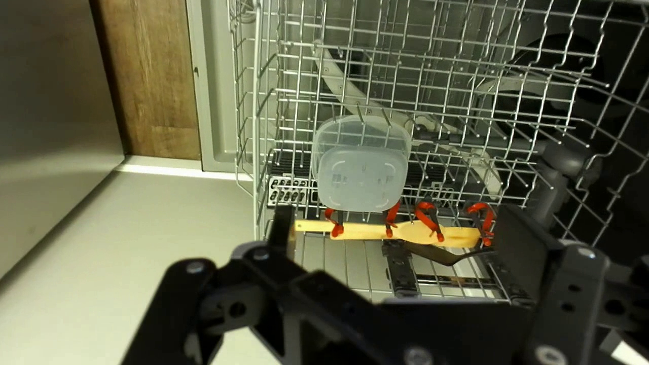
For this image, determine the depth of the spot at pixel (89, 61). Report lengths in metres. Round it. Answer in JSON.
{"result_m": 1.04}
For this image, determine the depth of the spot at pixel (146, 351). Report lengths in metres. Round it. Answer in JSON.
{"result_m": 0.08}
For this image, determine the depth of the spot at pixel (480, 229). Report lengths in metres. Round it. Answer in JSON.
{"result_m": 0.65}
